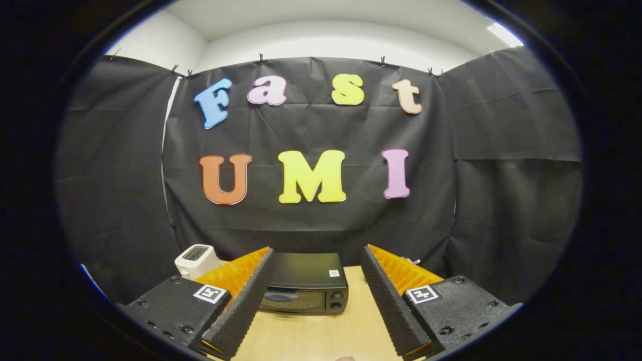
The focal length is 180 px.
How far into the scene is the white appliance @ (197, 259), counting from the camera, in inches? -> About 19.7 inches.
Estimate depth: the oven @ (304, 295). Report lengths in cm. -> About 39.6 centimeters.
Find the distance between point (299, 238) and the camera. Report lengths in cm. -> About 88.5 centimeters.
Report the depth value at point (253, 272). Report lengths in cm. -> About 9.9 centimeters.
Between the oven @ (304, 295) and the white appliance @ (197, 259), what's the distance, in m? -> About 0.451 meters.
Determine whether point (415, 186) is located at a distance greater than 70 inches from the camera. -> No.
